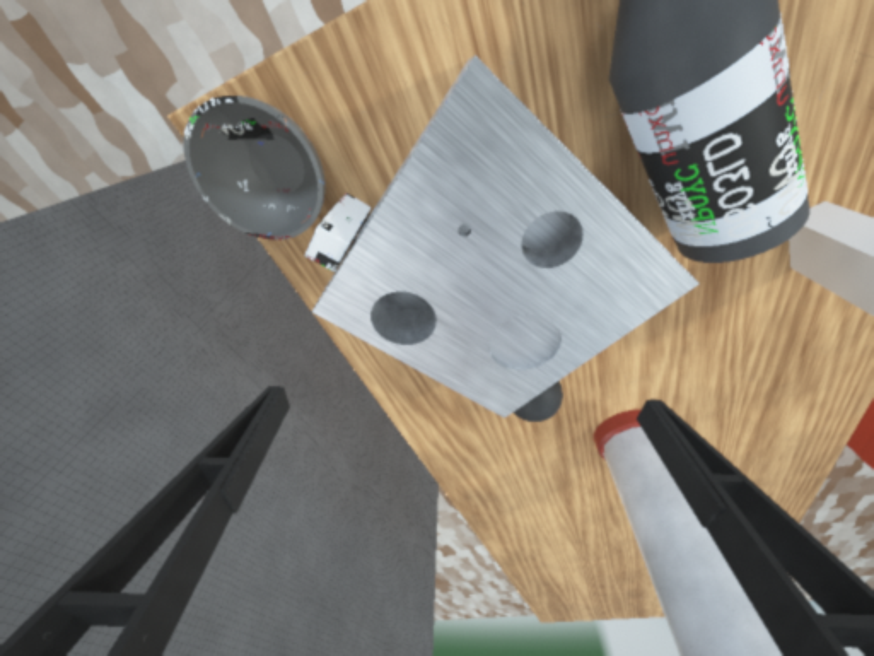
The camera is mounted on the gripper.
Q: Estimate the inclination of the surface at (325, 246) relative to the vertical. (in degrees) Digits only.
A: 90
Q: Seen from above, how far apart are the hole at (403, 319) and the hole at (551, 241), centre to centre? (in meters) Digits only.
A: 0.104
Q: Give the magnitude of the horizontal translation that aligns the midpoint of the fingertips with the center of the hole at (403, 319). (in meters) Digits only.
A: 0.065
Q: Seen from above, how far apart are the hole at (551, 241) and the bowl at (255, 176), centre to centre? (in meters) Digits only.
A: 0.181
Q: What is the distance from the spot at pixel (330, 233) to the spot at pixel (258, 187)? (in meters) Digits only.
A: 0.093
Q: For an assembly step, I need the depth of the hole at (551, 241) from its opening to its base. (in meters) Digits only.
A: 0.026
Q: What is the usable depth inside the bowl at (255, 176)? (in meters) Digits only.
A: 0.033
